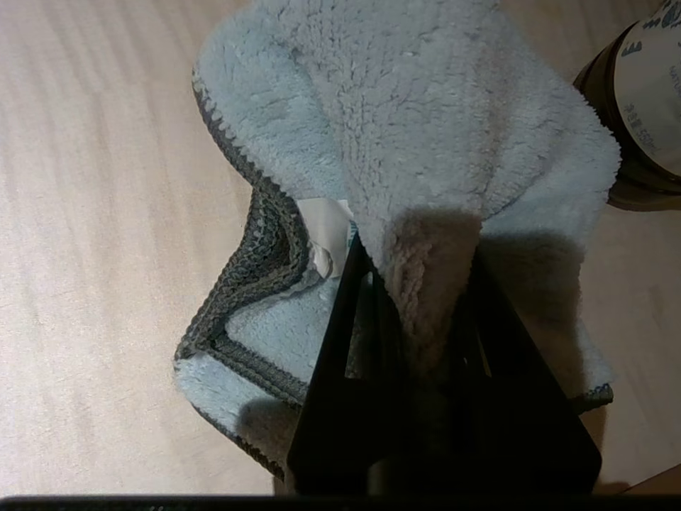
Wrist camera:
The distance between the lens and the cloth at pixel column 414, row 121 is 102 mm.
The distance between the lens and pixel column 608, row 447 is 177 mm.
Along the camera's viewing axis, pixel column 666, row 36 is 117 mm out.
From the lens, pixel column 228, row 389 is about 134 mm away.
